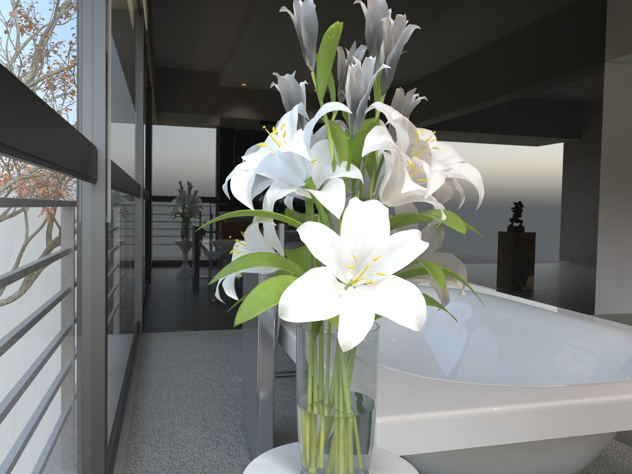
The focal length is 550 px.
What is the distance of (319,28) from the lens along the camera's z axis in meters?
4.25

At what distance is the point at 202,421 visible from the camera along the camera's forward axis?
238cm

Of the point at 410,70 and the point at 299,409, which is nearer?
the point at 299,409

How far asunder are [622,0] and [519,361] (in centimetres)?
397

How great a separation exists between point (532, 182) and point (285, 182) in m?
4.48

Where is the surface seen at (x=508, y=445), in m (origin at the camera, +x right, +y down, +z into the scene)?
(0.53, 0.59, 1.51)

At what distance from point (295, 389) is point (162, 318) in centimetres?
160

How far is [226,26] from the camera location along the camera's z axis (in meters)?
4.06

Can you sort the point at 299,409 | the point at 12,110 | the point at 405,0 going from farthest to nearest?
the point at 405,0, the point at 299,409, the point at 12,110

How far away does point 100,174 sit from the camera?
140cm

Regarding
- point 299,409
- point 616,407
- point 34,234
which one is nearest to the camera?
point 299,409

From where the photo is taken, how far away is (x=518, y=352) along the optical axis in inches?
95.1

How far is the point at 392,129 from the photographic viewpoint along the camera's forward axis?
95cm

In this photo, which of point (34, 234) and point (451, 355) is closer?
point (451, 355)

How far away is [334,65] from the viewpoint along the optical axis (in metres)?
4.30

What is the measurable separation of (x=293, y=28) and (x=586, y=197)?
119 inches

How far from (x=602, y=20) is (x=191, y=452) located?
502 centimetres

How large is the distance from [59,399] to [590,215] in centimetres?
499

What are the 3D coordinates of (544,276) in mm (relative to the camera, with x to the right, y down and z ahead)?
(2045, 401, 4908)

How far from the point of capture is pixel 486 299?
2.79 metres

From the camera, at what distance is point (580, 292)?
198 inches

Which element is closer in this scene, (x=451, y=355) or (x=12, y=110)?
(x=12, y=110)

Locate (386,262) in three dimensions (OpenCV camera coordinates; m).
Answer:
(0.10, 0.04, 0.76)
